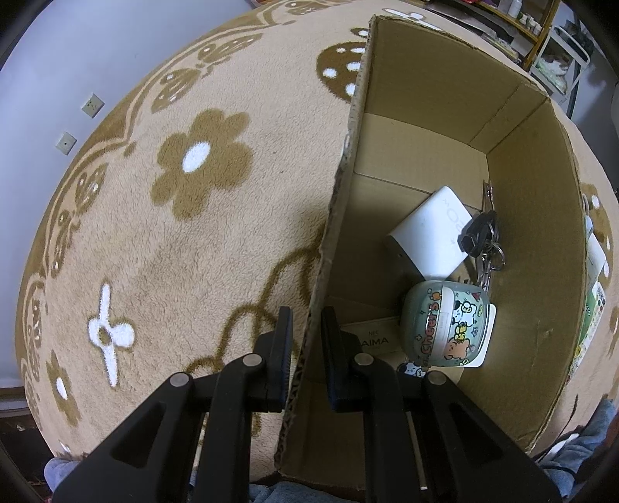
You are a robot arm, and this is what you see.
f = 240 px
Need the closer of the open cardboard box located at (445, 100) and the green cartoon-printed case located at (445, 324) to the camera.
the green cartoon-printed case
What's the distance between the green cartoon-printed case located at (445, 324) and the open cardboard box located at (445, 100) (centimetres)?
approx. 16.6 cm
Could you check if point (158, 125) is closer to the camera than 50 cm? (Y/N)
Y
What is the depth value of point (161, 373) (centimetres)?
approx. 17.1 cm
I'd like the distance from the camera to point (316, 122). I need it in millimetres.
approx. 194 mm
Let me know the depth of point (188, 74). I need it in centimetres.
approx. 24.3 cm
